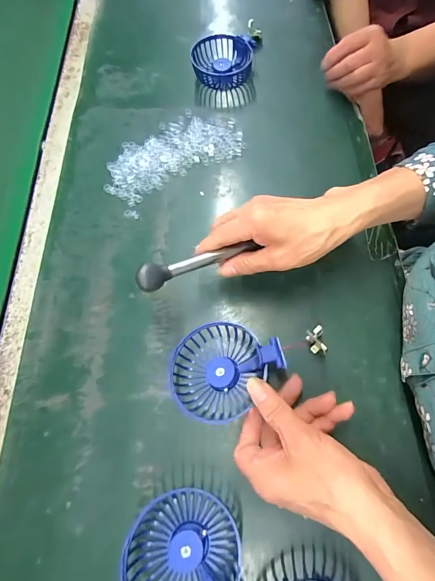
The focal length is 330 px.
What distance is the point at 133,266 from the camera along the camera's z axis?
388mm

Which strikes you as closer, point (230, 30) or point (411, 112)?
point (230, 30)

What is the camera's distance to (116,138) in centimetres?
45.0

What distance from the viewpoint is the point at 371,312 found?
0.332 m

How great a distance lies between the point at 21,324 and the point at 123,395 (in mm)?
140

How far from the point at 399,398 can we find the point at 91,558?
30.4 centimetres

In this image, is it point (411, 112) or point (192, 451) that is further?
point (411, 112)

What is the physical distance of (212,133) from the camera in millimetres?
431

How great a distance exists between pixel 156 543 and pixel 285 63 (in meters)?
0.591

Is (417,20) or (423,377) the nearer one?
(423,377)

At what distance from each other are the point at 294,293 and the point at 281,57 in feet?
1.195

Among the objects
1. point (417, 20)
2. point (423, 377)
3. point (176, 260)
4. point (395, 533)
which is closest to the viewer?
point (395, 533)

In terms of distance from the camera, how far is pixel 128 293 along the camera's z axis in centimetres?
37.9

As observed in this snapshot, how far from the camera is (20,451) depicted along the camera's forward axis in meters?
0.340

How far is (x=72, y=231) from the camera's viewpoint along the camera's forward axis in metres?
0.411

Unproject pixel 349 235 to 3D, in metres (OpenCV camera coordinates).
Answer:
(0.119, -0.050, 0.274)

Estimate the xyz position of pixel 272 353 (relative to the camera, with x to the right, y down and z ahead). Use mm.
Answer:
(53, 55, 302)

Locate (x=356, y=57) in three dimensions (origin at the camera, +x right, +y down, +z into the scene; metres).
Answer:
(0.185, -0.312, 0.387)

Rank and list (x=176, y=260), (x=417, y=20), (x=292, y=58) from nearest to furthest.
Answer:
(x=176, y=260) < (x=292, y=58) < (x=417, y=20)

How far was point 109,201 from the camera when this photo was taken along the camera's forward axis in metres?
0.424

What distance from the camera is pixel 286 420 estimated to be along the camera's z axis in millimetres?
260

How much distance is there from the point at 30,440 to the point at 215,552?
194 mm

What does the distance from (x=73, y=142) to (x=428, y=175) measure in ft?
1.425
